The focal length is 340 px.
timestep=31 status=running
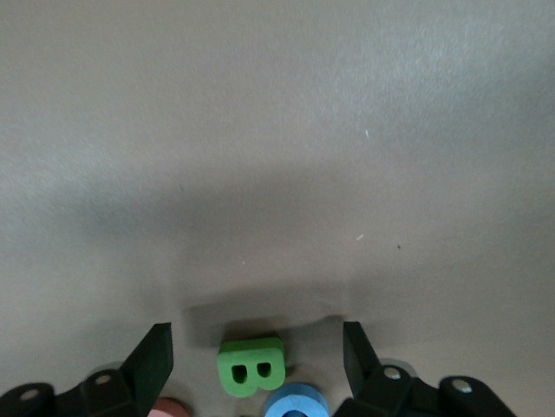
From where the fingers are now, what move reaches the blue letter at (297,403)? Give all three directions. right: 19 millimeters, down: 31 millimeters and back: 9 millimeters
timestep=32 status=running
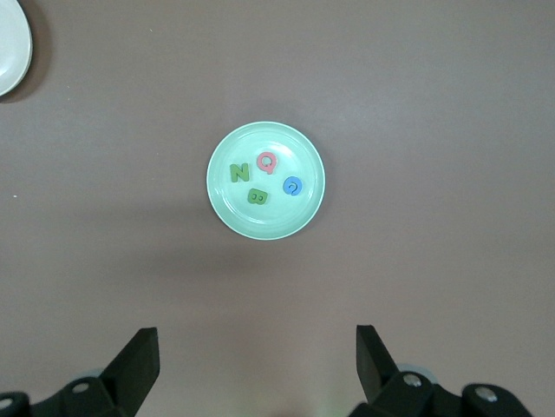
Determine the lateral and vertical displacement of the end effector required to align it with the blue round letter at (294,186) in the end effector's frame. right: 41 millimeters and up: 52 millimeters
